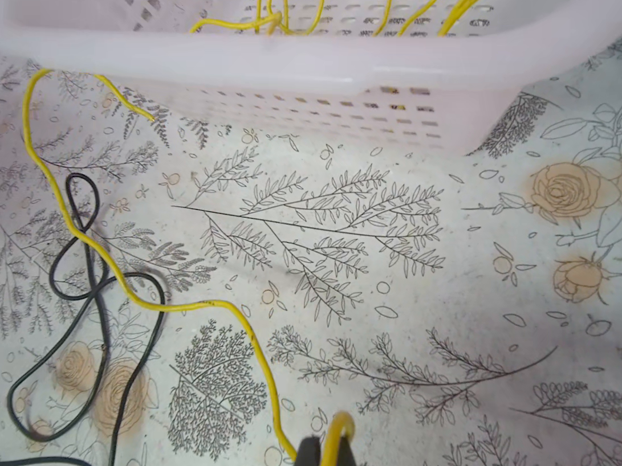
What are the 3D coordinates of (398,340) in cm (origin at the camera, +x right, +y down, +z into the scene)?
(4.1, 4.7, 17.5)

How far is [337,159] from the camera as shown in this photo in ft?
0.72

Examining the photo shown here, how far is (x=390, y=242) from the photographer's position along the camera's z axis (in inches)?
7.57

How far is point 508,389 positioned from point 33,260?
306mm

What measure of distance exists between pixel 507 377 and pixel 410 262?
0.06 metres

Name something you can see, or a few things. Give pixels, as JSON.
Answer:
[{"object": "loose yellow cable", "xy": [257, 347]}, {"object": "black cable", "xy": [33, 463]}]

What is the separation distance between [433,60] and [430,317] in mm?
113

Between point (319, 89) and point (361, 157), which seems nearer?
point (319, 89)

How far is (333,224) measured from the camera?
207mm

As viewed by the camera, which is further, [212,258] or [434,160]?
[212,258]

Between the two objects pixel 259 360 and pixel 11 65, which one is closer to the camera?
pixel 259 360

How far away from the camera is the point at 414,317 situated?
17.6cm

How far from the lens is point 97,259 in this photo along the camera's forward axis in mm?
257

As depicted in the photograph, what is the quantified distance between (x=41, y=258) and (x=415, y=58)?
0.936 feet

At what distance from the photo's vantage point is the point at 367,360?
17.7 centimetres

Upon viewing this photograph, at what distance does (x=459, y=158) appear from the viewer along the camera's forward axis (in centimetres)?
19.5

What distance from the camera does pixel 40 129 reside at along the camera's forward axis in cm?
32.9

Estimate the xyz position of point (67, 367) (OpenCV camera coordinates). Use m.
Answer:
(-0.146, 0.076, 0.236)
